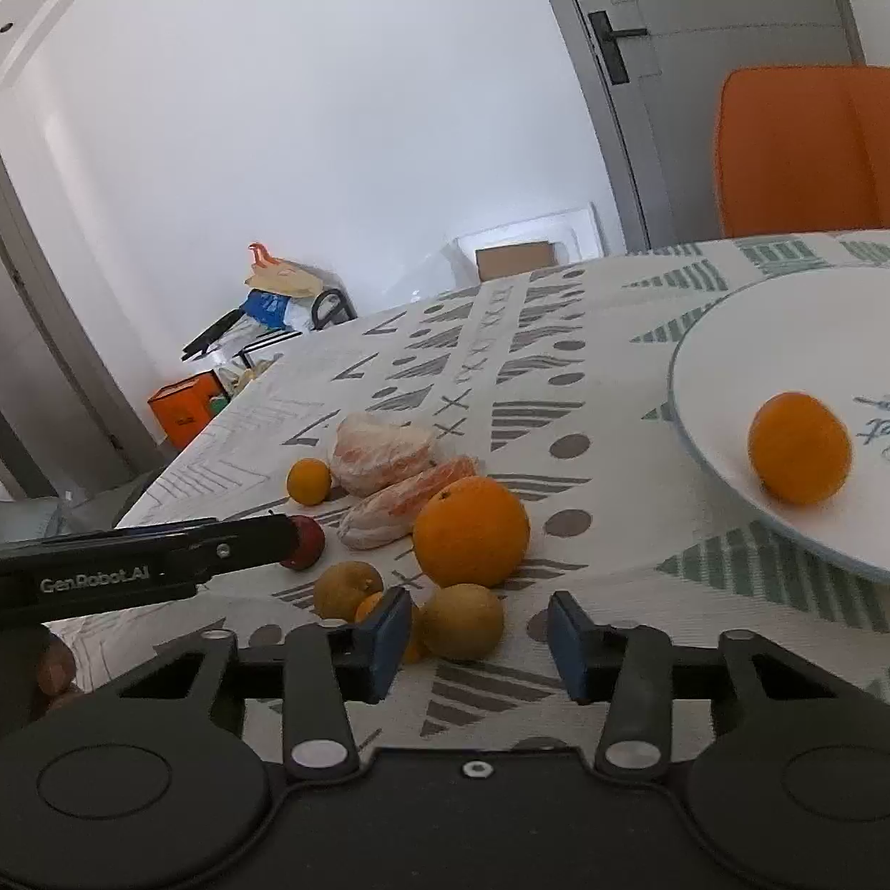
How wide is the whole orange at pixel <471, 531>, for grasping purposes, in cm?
4.1 cm
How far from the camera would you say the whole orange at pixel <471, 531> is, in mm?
177 mm
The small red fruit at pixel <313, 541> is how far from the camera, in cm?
23.1 cm
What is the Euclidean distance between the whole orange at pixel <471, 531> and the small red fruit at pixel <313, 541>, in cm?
9.0 cm
